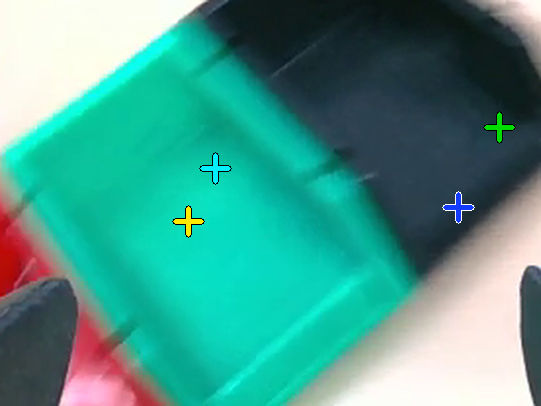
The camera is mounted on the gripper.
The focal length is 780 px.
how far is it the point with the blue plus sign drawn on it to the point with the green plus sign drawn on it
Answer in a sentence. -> They're about 8.3cm apart.
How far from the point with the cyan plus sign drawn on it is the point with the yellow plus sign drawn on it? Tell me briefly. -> Around 3.5cm.
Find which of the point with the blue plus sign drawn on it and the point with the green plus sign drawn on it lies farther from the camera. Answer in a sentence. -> The point with the green plus sign drawn on it.
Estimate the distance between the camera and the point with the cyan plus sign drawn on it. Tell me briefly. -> 44.9cm.
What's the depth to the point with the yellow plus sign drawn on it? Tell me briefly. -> About 43.7cm from the camera.
